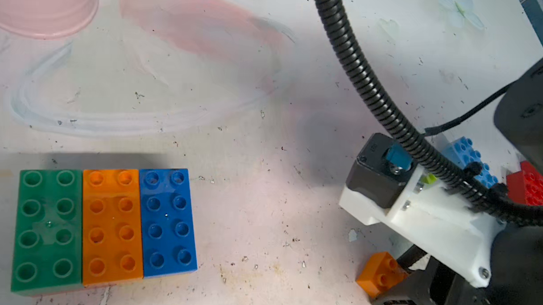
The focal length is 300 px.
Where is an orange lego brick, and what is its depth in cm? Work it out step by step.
Pixel: (111, 188)
Edges: (111, 170), (113, 282)
Apparent size = √((113 − 111)² + (282 − 170)²) = 112 px
True size ≈ 6.3 cm
Distance from the camera = focal length × true size ÷ apparent size = 300 × 6.3 ÷ 112 = 16.9 cm
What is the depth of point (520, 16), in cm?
57.0
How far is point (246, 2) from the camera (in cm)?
32.7
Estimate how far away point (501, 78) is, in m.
0.47
